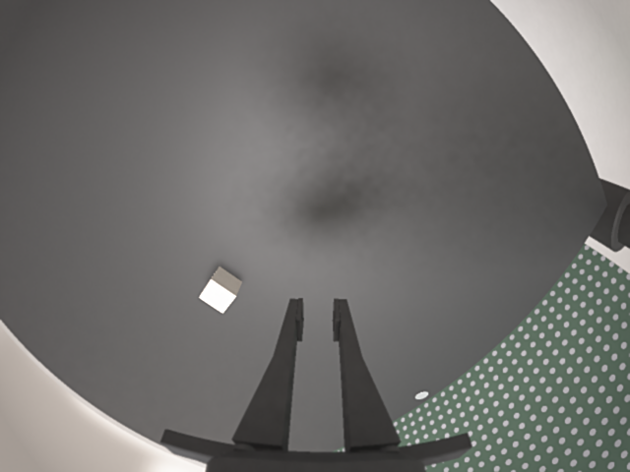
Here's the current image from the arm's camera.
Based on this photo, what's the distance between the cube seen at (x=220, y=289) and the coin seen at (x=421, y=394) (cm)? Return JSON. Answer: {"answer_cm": 29.0}
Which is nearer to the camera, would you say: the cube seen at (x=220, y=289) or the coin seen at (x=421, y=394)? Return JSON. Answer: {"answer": "cube"}
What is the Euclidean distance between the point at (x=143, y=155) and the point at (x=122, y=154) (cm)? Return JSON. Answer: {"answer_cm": 2.3}
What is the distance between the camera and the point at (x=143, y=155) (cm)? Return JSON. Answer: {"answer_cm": 17.2}
